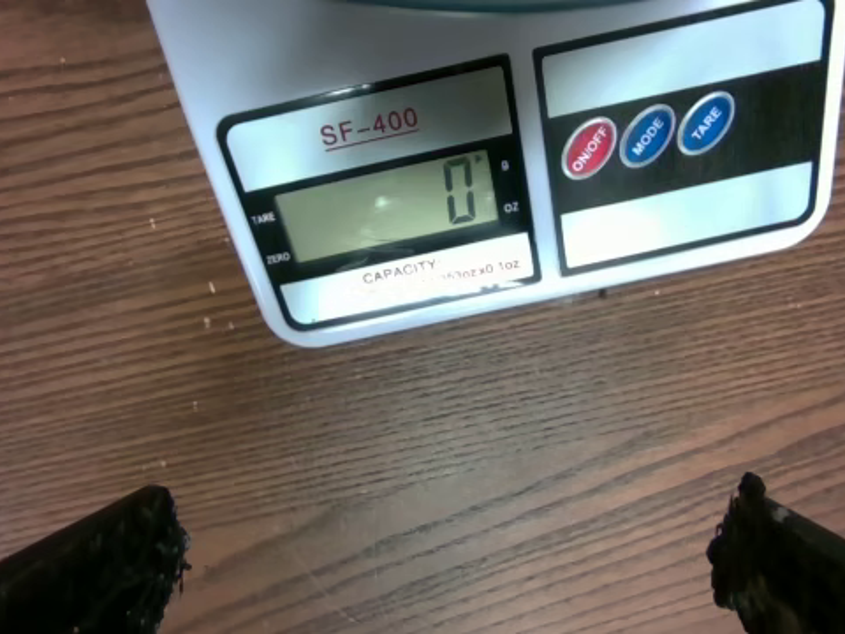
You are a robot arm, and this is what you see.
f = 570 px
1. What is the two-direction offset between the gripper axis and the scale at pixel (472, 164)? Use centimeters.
Correction is 0.3 cm right and 4.5 cm up.
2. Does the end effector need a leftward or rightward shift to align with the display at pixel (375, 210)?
I'd say left.
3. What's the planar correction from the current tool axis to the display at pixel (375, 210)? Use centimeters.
Shift 2.0 cm left and 3.4 cm up.
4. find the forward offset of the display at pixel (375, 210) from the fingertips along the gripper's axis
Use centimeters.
6.7 cm ahead.
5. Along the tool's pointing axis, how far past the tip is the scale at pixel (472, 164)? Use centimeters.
Looks like 6.9 cm.
